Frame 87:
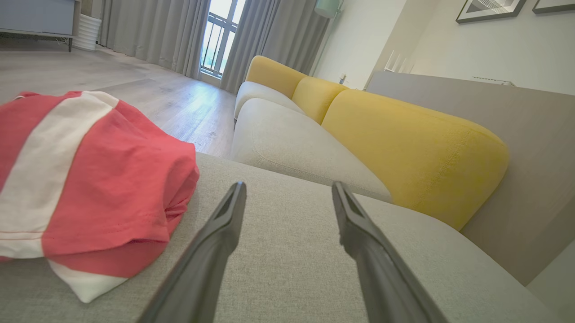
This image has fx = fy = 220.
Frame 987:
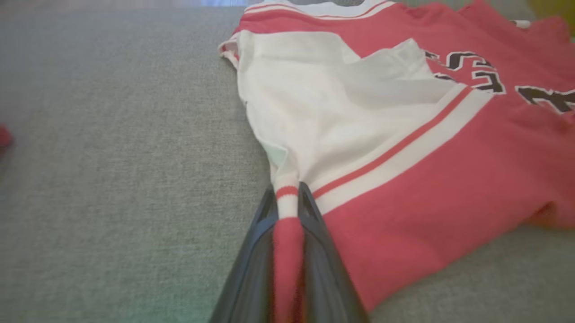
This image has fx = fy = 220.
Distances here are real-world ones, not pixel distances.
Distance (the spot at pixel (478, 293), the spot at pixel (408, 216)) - 1.7 inches.
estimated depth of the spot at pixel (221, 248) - 3.5 inches.
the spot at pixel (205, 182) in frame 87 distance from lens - 12.4 inches.
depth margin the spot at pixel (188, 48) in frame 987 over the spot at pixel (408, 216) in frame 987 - 2.8 inches.
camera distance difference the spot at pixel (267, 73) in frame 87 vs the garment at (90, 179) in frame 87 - 96.7 inches.
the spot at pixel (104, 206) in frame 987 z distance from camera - 3.7 inches.
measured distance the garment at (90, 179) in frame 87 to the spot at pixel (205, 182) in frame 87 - 6.1 inches.
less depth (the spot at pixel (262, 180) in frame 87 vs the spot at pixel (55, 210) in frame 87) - The spot at pixel (55, 210) in frame 87.
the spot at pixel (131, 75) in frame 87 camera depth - 84.0 inches.
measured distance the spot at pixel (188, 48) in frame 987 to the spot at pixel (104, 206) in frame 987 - 5.1 inches.
